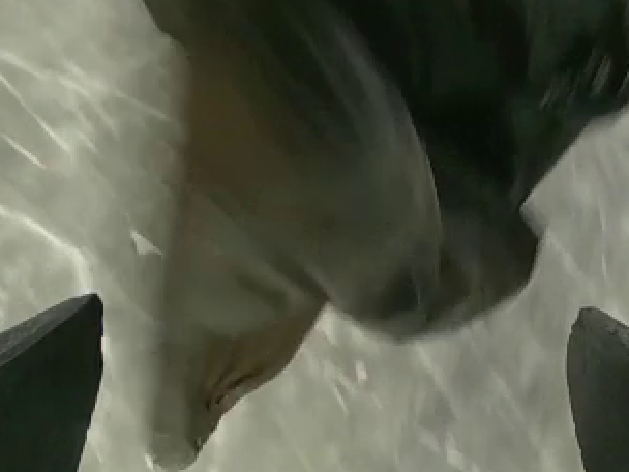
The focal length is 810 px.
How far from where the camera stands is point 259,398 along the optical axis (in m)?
0.47

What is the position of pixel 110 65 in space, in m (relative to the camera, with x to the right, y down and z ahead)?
(-0.142, -0.119, 0.574)

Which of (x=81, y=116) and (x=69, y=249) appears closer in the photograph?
(x=69, y=249)

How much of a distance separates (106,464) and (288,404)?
10.7cm

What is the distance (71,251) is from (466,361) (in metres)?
0.25

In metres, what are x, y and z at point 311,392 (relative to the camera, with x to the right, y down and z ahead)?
(-0.001, 0.089, 0.465)

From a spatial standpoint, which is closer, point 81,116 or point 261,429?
point 261,429

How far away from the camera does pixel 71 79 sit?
57.2 cm

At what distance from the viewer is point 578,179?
1.642 feet

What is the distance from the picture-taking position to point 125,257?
51.2cm

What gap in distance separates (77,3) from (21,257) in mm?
201

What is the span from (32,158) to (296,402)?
0.24 metres

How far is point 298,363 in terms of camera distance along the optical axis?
47.3 cm

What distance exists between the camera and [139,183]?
533 millimetres

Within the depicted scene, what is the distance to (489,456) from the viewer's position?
44.0cm

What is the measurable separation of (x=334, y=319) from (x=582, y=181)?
0.18 meters

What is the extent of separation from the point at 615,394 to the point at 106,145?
47.4 cm

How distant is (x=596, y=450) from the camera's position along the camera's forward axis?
0.13 meters

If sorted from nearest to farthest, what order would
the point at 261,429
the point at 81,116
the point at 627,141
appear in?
the point at 261,429 < the point at 627,141 < the point at 81,116

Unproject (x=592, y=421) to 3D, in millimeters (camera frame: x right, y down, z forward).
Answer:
(46, 30, 130)

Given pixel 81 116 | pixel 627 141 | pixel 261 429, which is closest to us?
pixel 261 429

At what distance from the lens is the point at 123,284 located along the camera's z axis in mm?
505
